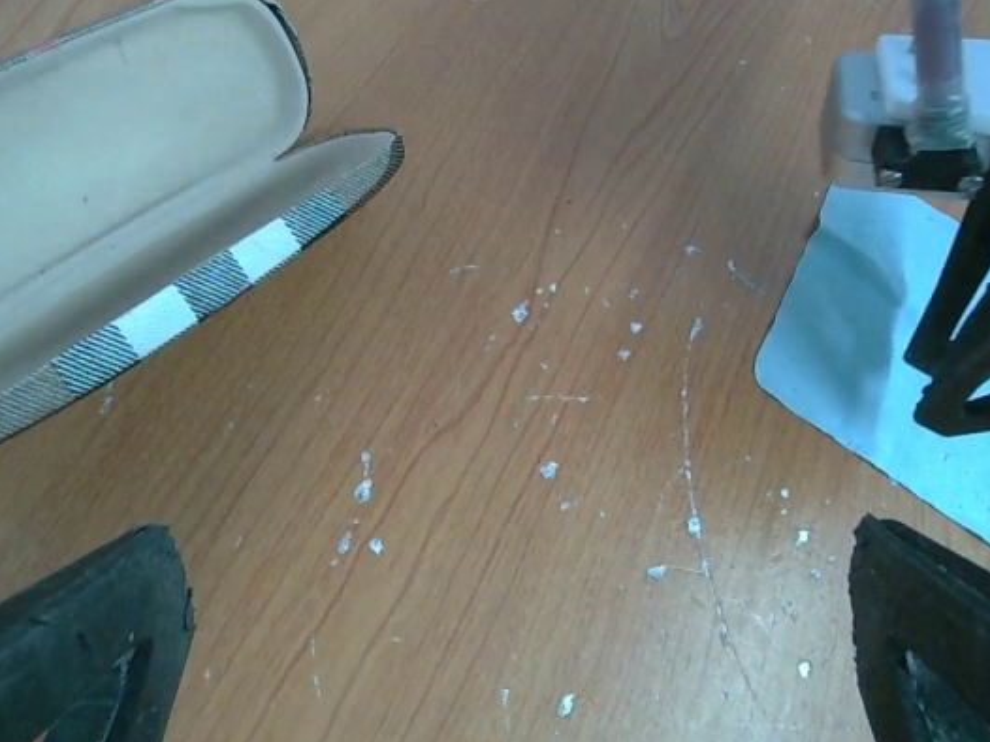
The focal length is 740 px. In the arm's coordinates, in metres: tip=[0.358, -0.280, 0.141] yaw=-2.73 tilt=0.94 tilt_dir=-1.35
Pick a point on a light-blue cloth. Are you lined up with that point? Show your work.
Light-blue cloth: pixel (830, 362)
Spot straight below the gripper: (396, 633)
Gap right in the picture ≈ 0.161 m
Gap up in the picture ≈ 0.099 m
Picture right, in the arm's axes = (cos(yaw), sin(yaw)) = (cos(-2.73), sin(-2.73)) = (-0.916, -0.400)
Picture up, in the arm's axes = (-sin(yaw), cos(yaw)) = (0.400, -0.916)
Move = gap right · picture right + gap up · picture up = 0.161 · (-0.916, -0.400) + 0.099 · (0.400, -0.916) = (-0.108, -0.155) m
New position = tip + move = (0.358, -0.280) + (-0.108, -0.155) = (0.250, -0.435) m
Distance to move = √((-0.108)² + (-0.155)²) = 0.189 m
Lined up (within 0.02 m)? 0.189 ≥ 0.02, so no
